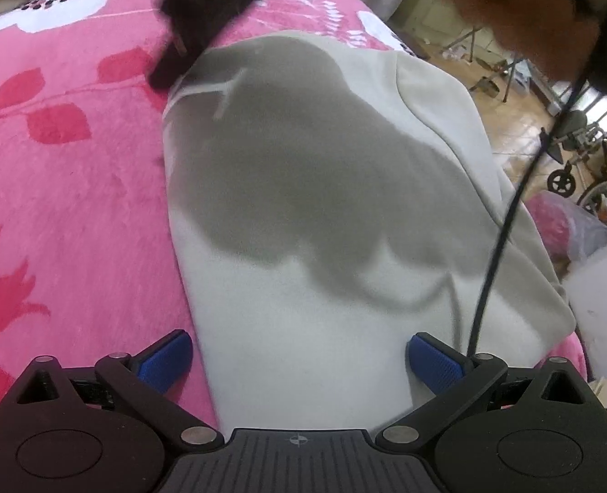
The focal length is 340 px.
Give me the direct distance from the pale grey-white garment near [308, 211] to the wheelchair near [562, 183].
A: 183.9 centimeters B: 99.8 centimeters
A
How much distance separates the camera from the point at [266, 91]?
A: 59.9 centimeters B: 8.3 centimeters C: 16.0 centimeters D: 31.0 centimeters
C
Could you check which is nearer to the camera, the wheelchair near [562, 183] or the pale grey-white garment near [308, 211]?
A: the pale grey-white garment B: the wheelchair
A
Quick sanity check: the point at [489, 98] more than 300 centimeters out from the camera?
A: No B: Yes
A
